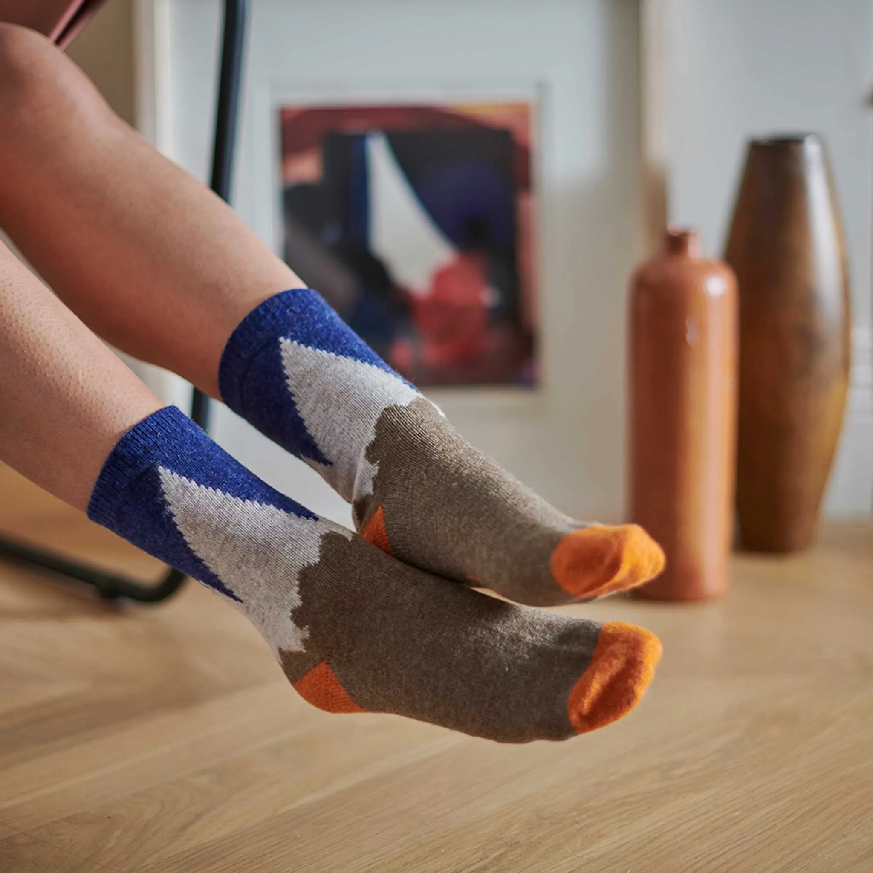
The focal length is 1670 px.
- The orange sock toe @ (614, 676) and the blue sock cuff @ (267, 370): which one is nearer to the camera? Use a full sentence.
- From the camera's viewpoint, the closer of the orange sock toe @ (614, 676) and the blue sock cuff @ (267, 370) is the orange sock toe.
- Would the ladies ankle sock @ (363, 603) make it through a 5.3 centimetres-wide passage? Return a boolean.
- false
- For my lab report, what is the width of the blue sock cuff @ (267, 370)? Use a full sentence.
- The physical width of the blue sock cuff @ (267, 370) comes out to 8.9 centimetres.
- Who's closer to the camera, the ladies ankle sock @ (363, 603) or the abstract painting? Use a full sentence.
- Between the ladies ankle sock @ (363, 603) and the abstract painting, the one closer to the camera is the ladies ankle sock.
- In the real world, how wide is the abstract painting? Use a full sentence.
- The width of the abstract painting is 27.7 centimetres.
